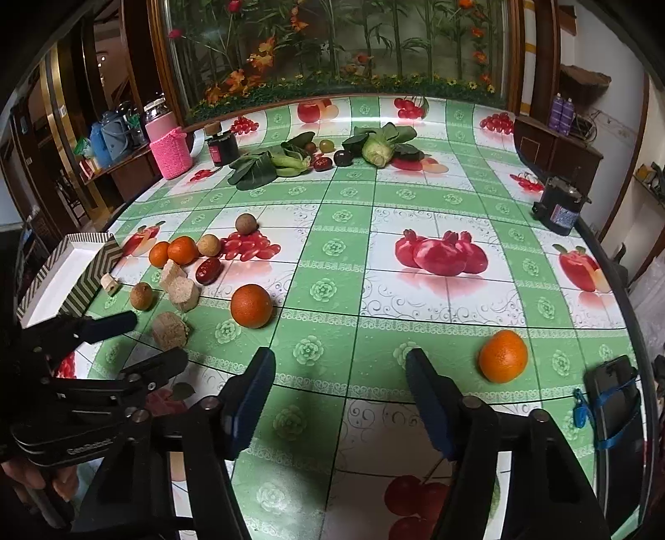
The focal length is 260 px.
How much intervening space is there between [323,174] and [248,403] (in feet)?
1.058

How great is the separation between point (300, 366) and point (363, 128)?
372mm

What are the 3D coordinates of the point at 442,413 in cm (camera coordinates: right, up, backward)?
(3.4, -4.3, -7.3)

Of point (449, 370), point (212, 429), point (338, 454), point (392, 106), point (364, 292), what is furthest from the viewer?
point (392, 106)

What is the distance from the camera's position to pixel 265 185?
32.7 cm

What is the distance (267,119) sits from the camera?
0.474m

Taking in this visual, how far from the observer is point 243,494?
0.338 ft

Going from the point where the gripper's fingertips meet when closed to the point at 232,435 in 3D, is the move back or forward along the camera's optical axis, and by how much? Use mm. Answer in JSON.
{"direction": "back", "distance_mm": 65}

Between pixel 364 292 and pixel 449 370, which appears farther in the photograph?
pixel 364 292

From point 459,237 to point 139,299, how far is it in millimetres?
316

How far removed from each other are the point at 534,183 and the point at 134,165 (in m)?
1.770

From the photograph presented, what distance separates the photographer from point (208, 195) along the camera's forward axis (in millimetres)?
335

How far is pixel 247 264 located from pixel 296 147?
23.7 cm

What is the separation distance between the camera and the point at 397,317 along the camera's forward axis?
0.178m

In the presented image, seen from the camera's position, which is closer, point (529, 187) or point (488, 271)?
point (488, 271)

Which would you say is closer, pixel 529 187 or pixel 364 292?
pixel 364 292

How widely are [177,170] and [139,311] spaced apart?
37.8 cm

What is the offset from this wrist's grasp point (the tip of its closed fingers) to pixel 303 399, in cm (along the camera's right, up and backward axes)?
(-2.3, -3.3, -1.5)

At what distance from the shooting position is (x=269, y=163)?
0.315 meters

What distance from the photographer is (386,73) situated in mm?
880

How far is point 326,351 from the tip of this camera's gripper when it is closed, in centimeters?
3.8

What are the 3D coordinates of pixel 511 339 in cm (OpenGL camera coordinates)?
(10.2, -3.2, -12.5)

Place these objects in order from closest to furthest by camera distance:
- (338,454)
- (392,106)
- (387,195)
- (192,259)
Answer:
(338,454) < (192,259) < (387,195) < (392,106)

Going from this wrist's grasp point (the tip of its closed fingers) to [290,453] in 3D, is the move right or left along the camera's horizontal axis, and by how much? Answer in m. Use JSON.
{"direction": "left", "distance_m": 0.029}

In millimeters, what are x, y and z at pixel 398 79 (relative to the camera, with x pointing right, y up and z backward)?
(276, 964, -884)

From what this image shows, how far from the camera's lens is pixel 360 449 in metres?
0.121

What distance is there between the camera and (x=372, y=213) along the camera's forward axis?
0.261m
